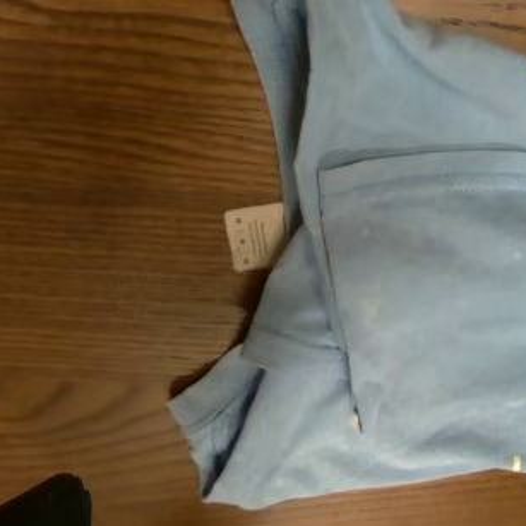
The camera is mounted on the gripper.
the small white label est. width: 0.022 metres
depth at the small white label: 0.226 metres
